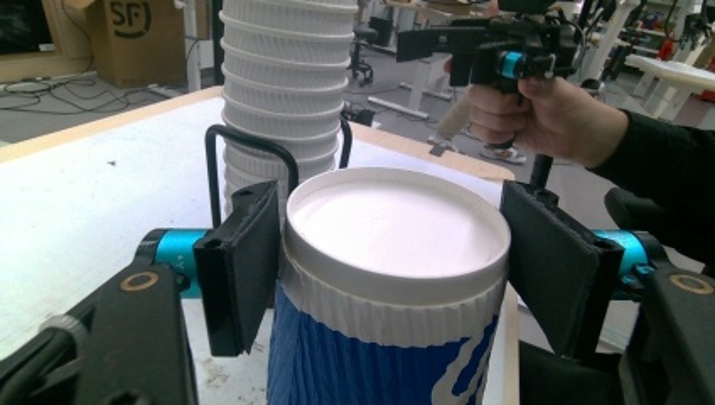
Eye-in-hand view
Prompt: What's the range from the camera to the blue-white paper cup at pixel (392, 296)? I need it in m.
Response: Approximately 0.074 m.

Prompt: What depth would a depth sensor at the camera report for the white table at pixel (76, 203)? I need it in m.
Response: 0.338 m, roughly.

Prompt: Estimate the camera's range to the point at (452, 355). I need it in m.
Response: Looks like 0.080 m.

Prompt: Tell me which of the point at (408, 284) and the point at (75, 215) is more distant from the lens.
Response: The point at (75, 215) is more distant.

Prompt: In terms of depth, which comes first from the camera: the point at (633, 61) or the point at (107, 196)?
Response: The point at (107, 196) is nearer the lens.

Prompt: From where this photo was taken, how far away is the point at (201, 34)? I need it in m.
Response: I'd say 2.094 m.

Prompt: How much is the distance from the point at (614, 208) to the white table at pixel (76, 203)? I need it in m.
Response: My estimate is 0.538 m.

